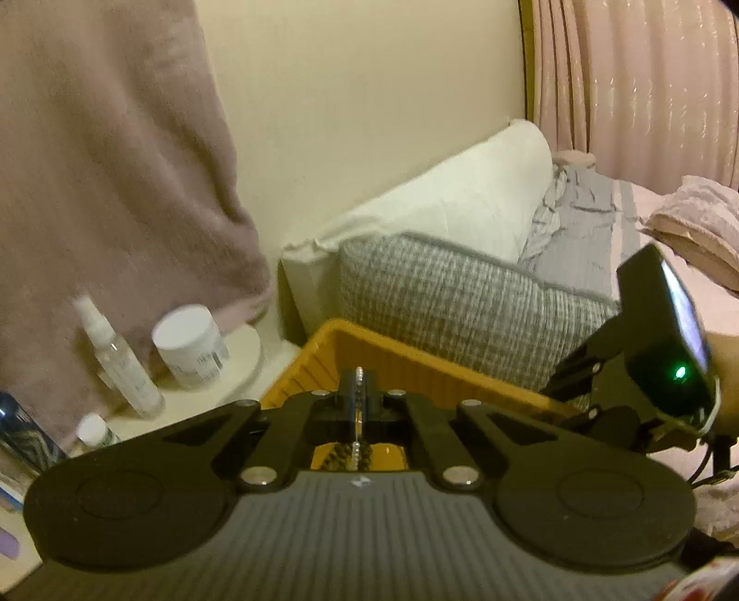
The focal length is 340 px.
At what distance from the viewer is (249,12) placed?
0.302 meters

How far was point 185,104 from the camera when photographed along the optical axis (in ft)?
0.816

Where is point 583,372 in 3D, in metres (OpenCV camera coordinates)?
(0.164, 0.059, 0.211)

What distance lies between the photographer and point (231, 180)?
31.6 cm

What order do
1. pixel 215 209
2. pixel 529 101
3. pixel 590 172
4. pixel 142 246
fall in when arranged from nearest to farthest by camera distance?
pixel 142 246
pixel 215 209
pixel 590 172
pixel 529 101

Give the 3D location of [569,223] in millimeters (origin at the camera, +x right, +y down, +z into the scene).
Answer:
(630, -210, 889)

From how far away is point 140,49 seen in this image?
0.631 ft

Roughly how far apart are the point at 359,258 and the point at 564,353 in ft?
0.796

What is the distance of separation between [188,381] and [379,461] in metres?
0.192

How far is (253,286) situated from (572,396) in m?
0.340

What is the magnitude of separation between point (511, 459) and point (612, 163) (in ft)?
7.360

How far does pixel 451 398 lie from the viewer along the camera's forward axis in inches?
11.28

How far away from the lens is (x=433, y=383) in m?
0.293

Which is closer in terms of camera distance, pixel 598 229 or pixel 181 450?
pixel 181 450

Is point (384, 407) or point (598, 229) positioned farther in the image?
point (598, 229)

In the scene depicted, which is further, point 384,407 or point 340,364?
point 340,364

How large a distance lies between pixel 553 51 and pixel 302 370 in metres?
2.154

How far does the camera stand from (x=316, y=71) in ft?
1.406

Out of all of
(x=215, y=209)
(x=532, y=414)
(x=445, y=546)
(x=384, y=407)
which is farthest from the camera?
(x=215, y=209)

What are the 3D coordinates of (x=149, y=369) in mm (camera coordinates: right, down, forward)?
(-212, 76, 291)

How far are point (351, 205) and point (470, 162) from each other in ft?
1.181

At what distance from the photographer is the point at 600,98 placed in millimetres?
1397

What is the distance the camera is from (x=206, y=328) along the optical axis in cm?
28.0
